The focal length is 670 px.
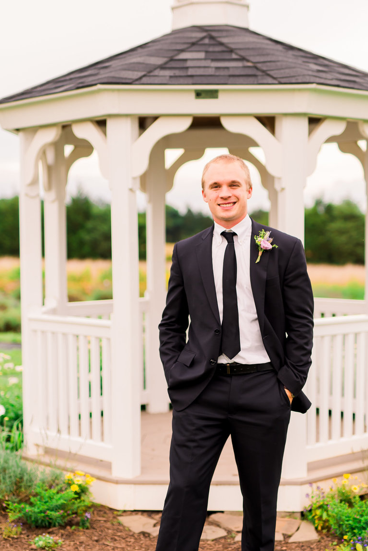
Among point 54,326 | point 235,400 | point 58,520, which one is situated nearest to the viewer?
point 235,400

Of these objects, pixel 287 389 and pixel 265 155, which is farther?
pixel 265 155

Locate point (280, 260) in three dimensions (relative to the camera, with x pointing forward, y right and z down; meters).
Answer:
(3.15, 0.46, -0.07)

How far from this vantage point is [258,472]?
3.13 meters

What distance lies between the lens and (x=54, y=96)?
4847 mm

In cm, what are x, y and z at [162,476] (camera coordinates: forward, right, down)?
(479, -16, 144)

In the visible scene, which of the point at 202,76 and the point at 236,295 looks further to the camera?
the point at 202,76

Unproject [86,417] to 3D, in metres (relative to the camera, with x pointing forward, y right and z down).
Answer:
(5.07, -0.73, 1.07)

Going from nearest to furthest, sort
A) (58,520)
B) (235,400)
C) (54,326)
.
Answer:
(235,400), (58,520), (54,326)

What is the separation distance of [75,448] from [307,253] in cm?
1691

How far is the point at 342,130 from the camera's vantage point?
483cm

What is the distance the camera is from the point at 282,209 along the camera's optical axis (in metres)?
4.68

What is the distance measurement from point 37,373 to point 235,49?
2.93m

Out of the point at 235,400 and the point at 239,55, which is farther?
the point at 239,55

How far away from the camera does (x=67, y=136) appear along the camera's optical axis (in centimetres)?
621

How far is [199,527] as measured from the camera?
10.3 ft

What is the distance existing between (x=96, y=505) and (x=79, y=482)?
356mm

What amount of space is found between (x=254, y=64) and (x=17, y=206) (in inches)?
685

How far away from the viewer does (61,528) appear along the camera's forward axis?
4478 millimetres

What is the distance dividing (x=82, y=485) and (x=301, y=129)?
289 centimetres

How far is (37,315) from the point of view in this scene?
5400mm

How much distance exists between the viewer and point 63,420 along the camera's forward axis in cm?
527

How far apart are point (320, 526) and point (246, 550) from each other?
1420 mm
